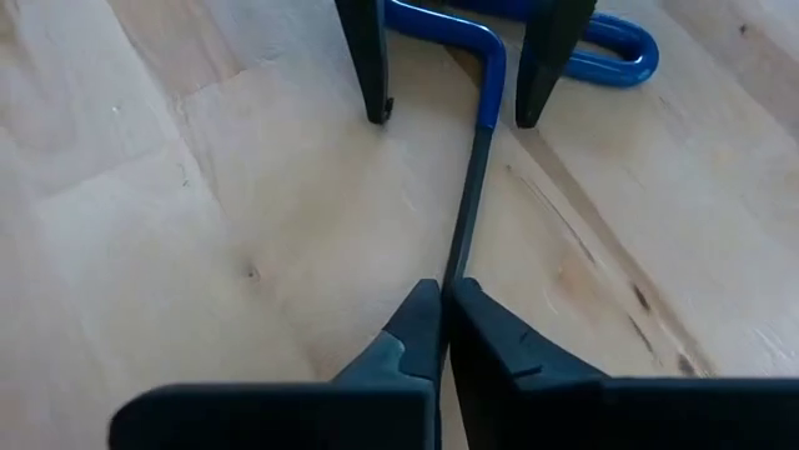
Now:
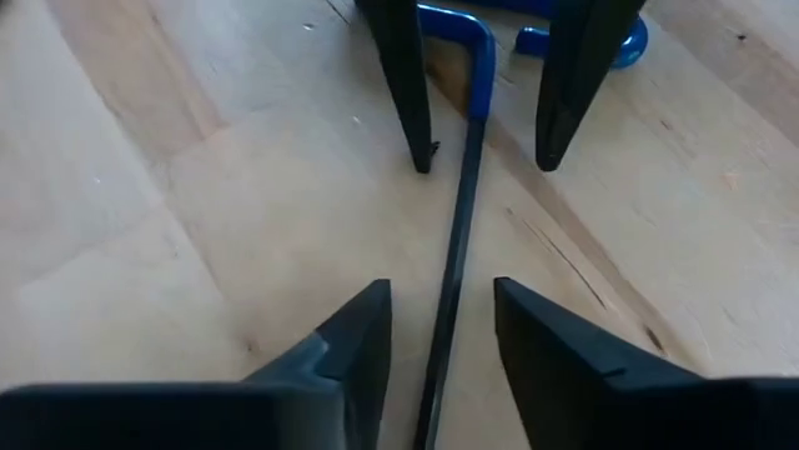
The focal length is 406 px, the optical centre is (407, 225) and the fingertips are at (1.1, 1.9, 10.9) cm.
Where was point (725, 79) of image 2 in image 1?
[726, 66]
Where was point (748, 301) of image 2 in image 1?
[732, 267]
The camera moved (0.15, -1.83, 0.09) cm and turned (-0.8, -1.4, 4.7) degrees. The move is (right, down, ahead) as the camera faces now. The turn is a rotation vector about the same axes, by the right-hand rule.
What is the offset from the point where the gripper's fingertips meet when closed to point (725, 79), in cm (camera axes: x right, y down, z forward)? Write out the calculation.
In image 1: (726, 66)
Lens distortion: small
Corrected for the turn = (726, 66) rotated by (0.8, 1.4, -4.7) degrees = (730, 29)
Shift in y = 29 - 79 = -50 px
Pixels from centre = 29 - 225 = -196 px
Depth = (focal length · move down - pixels from centre · move ahead) / shift = (406 · (-1.83) - (-196) · 0.09) / (-50) = (-742.98 - (-17.64)) / (-50) = -725.34 / (-50) = 14.5 cm
Right of the camera ≈ 11.5 cm
Down from the camera ≈ -5.3 cm
Offset = (right, down, depth) - fingertips = (11.5, -5.3, 14.5) - (1.1, 1.9, 10.9) = (10.4, -7.2, 3.6) cm
Between the fingers? no
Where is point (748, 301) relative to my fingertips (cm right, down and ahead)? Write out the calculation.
In image 1: (732, 267)
Lens distortion: small
Corrected for the turn = (732, 267) rotated by (0.8, 1.4, -4.7) degrees = (750, 234)
Shift in y = 234 - 301 = -67 px
Pixels from centre = 234 - 225 = 9 px
Depth = (focal length · move down - pixels from centre · move ahead) / shift = (406 · (-1.83) - 9 · 0.09) / (-67) = (-742.98 - 0.81) / (-67) = -743.79 / (-67) = 11.1 cm
Right of the camera ≈ 9.5 cm
Down from the camera ≈ 2.1 cm
Offset = (right, down, depth) - fingertips = (9.5, 2.1, 11.1) - (1.1, 1.9, 10.9) = (8.4, 0.2, 0.2) cm
Between the fingers? no
